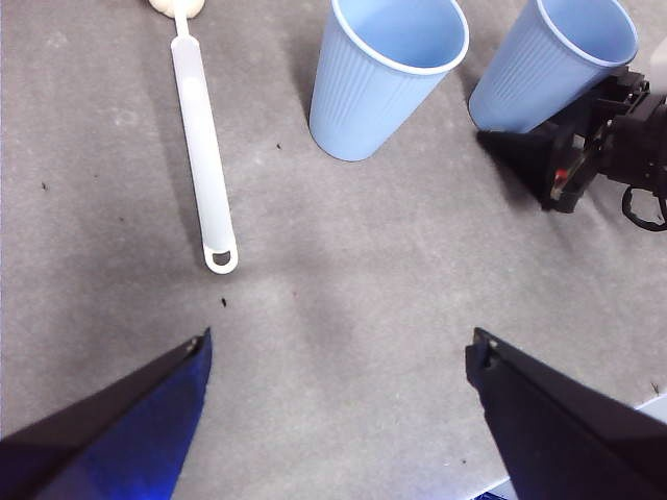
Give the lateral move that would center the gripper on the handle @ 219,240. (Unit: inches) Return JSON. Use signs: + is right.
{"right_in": -3.0}

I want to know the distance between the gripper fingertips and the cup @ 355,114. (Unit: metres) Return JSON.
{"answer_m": 0.206}

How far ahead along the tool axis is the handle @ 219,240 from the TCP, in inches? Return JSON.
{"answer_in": 6.5}

